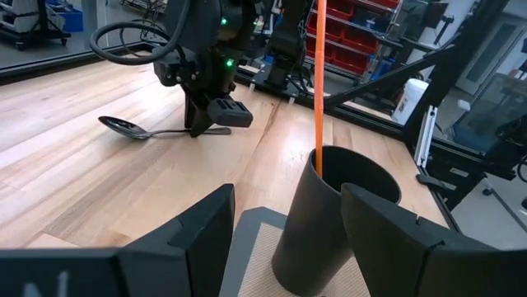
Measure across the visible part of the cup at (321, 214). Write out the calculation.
Physical span ≈ 14.8 cm
Edge pixels: (273, 270), (370, 159)
Span in the image = √((370 - 273)² + (270 - 159)²) = 147 px
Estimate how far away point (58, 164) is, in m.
0.314
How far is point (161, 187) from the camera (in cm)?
33.1
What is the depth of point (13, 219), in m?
0.246
